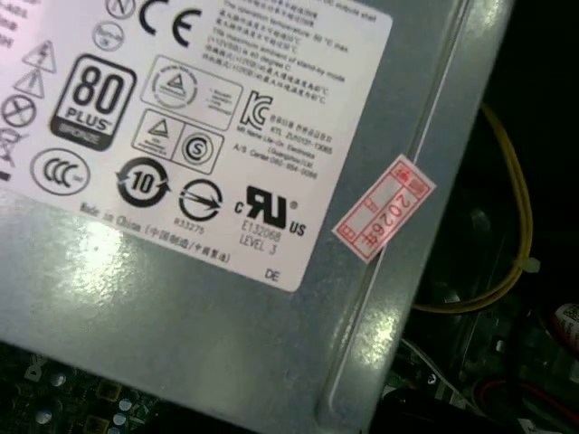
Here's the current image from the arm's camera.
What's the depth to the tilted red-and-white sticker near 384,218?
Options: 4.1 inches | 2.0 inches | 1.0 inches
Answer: 2.0 inches
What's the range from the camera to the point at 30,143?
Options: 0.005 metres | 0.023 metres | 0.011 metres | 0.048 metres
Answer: 0.048 metres
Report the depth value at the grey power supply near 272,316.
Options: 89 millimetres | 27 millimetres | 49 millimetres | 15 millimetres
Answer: 49 millimetres
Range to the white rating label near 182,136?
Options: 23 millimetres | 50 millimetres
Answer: 50 millimetres
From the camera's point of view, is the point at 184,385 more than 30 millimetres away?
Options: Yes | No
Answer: Yes
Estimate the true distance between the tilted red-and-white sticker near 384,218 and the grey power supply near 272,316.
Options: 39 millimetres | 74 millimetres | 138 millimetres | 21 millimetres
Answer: 21 millimetres
